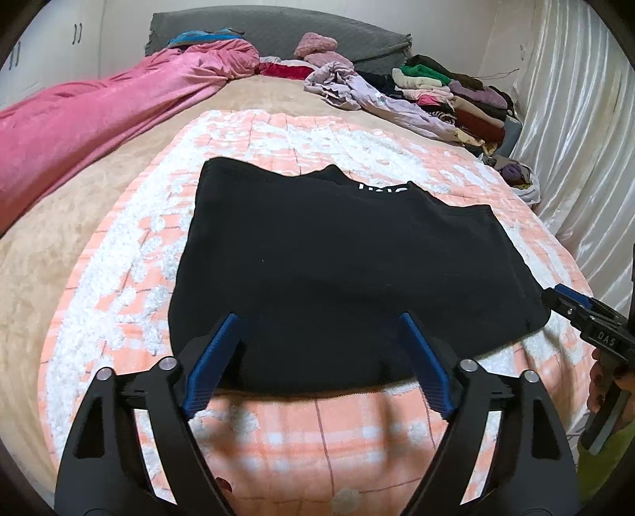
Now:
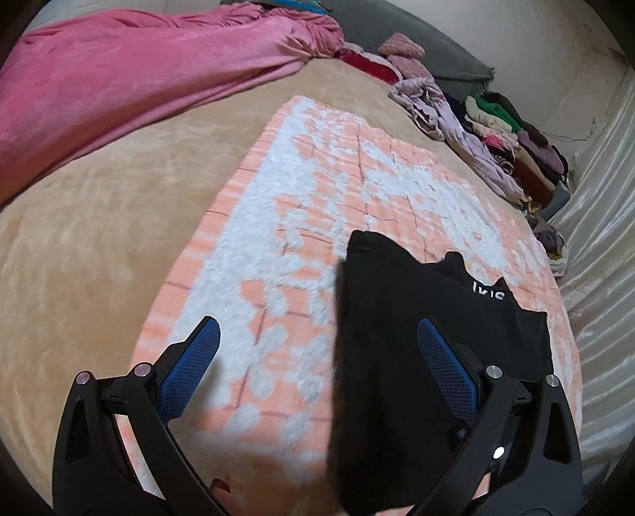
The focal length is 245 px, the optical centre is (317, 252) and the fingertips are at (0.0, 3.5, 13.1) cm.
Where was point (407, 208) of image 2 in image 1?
[290, 154]
